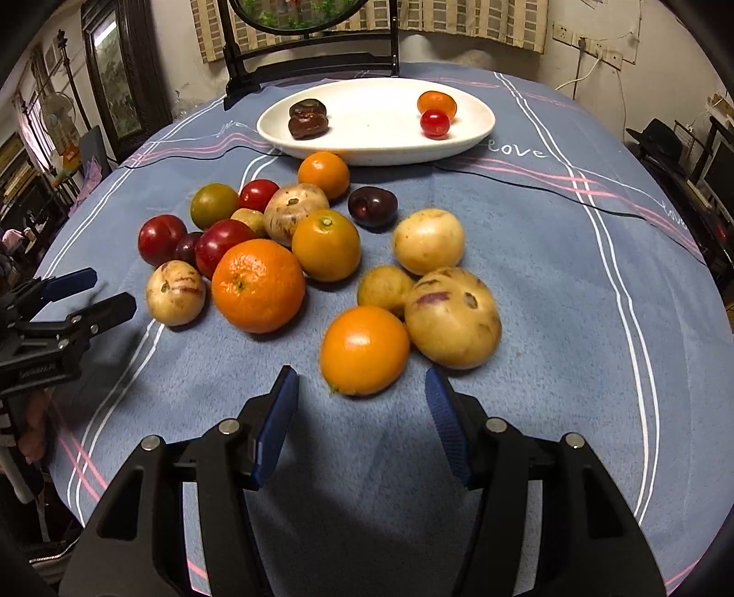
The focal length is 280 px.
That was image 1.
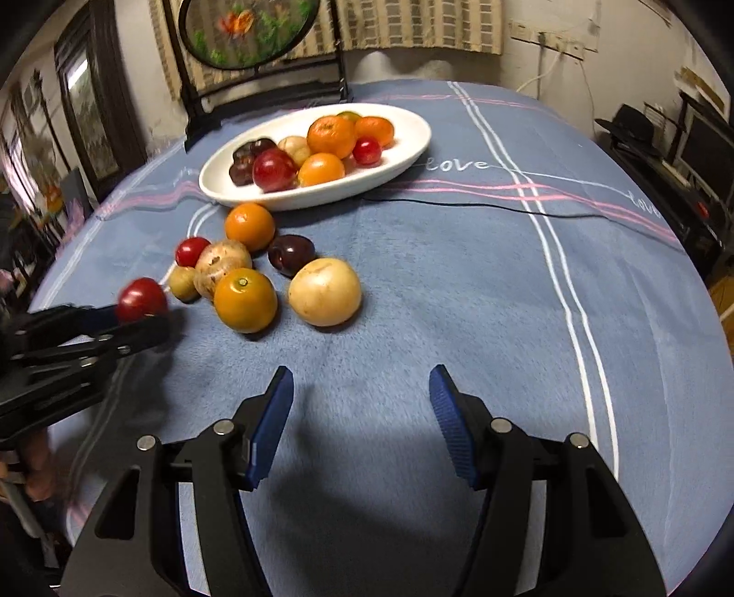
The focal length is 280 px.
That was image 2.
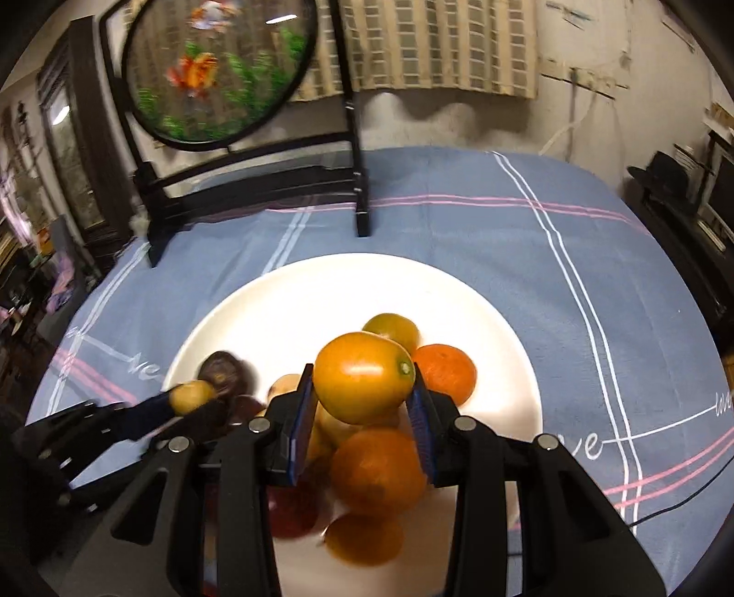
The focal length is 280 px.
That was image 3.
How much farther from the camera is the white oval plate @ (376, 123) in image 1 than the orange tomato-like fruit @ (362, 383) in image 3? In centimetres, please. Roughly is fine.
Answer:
18
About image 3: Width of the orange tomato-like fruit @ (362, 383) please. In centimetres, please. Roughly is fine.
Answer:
4
